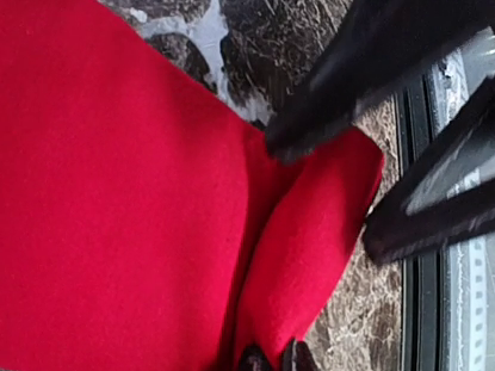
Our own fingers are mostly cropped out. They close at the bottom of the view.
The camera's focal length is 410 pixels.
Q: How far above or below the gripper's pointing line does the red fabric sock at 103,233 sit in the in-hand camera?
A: Jog 3.6 cm up.
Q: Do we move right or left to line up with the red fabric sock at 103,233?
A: Should be left.
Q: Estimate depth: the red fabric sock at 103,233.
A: It's roughly 7.7 cm from the lens.
